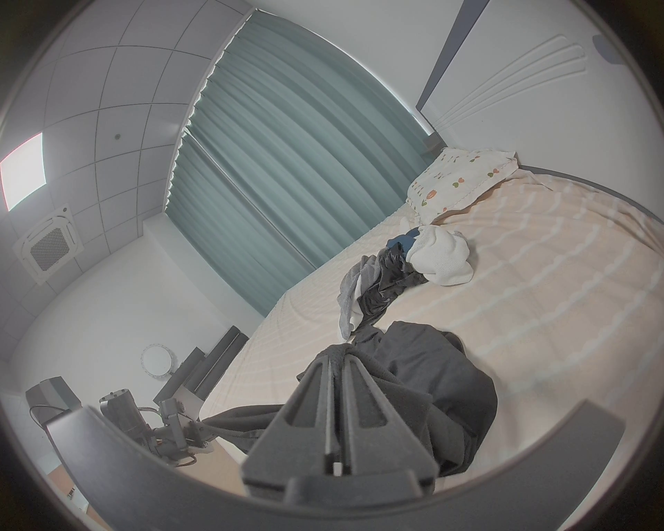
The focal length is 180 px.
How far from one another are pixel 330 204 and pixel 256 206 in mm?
891

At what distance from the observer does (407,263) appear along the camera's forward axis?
43.6 centimetres

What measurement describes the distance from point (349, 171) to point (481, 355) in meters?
1.59

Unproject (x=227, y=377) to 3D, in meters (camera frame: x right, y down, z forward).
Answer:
(-0.729, 0.785, 1.026)

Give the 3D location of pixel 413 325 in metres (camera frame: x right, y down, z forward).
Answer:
(0.159, 0.116, 0.318)

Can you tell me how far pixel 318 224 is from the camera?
5.982 ft

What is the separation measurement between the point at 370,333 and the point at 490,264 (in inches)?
12.63

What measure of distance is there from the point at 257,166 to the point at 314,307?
1603 mm

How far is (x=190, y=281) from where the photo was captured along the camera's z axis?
8.032 ft

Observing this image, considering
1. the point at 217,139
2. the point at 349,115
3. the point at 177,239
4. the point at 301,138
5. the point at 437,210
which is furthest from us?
the point at 177,239

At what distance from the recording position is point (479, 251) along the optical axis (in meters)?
0.35

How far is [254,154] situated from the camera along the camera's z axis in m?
1.58

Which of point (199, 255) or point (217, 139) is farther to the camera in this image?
point (199, 255)

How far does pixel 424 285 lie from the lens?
17.17 inches

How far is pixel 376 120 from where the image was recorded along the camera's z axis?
3.879 feet

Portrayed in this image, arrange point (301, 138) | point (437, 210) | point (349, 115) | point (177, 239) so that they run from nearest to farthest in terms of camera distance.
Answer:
point (437, 210) → point (349, 115) → point (301, 138) → point (177, 239)

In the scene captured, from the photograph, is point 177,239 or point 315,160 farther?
point 177,239

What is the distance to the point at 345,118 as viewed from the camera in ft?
4.03

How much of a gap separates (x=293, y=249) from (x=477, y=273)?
6.321 ft

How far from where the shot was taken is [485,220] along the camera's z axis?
1.306 feet

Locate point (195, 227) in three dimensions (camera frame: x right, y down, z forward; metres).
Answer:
(-2.149, -0.605, 2.402)

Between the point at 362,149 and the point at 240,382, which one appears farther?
the point at 362,149

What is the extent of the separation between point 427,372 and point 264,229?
7.022 feet
